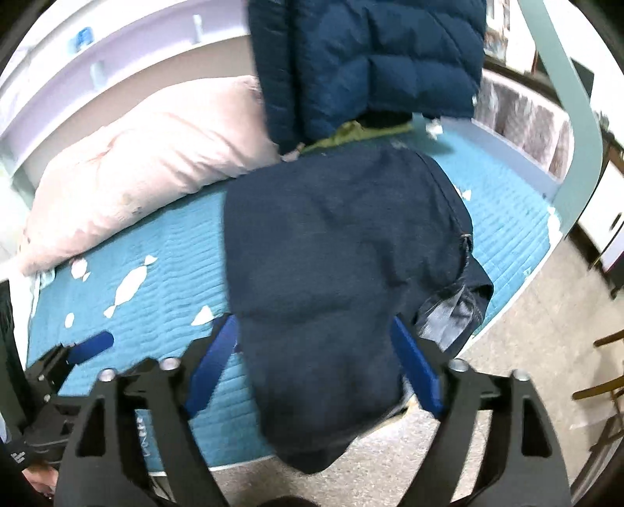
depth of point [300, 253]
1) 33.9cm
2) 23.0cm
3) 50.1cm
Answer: 2
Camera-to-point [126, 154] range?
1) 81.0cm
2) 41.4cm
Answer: 2
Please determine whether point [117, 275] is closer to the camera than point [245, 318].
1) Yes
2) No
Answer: 2
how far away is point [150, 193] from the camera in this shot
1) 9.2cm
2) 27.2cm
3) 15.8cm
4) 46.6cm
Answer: 4
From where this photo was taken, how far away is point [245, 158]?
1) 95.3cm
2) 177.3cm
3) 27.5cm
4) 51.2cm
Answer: 4
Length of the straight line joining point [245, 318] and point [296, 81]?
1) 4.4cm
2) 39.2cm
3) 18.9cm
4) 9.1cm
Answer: 2
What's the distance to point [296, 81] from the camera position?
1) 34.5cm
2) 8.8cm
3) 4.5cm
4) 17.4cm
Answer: 1
